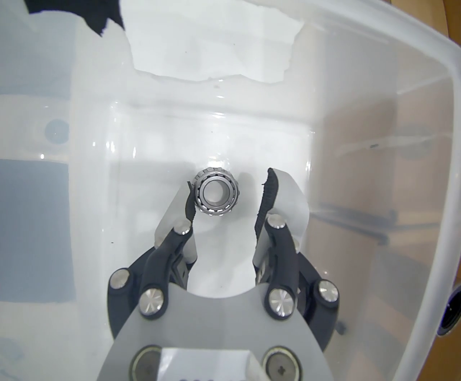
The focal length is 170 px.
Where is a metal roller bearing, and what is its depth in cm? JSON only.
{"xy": [216, 192], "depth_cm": 12.8}
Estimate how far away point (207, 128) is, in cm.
14.0
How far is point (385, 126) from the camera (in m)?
0.095
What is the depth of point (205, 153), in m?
0.141
